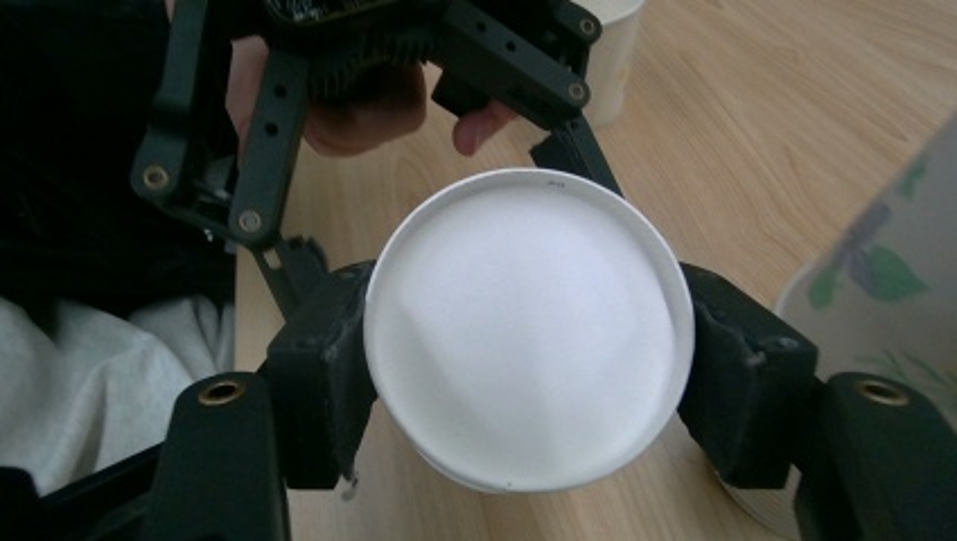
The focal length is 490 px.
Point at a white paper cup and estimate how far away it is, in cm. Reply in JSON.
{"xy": [529, 321], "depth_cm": 8.0}
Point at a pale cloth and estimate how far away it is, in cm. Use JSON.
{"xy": [98, 368], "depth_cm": 24.2}
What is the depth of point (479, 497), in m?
0.217
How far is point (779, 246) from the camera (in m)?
0.258
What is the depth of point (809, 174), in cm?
28.0
